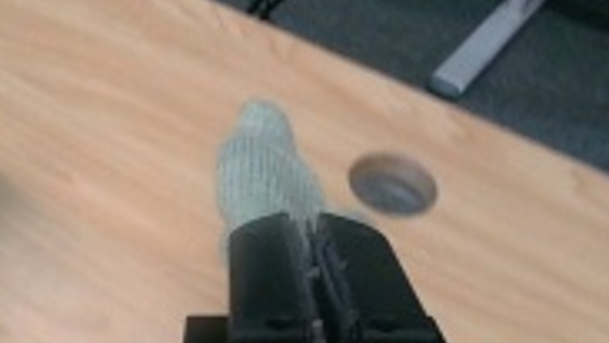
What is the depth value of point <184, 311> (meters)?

0.328 meters

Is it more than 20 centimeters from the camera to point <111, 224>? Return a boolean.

True

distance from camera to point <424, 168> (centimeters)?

42.5 centimeters

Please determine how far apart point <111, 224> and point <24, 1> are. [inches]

8.4 inches

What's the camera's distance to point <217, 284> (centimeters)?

34.2 centimeters

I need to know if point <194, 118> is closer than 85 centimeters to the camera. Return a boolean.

True

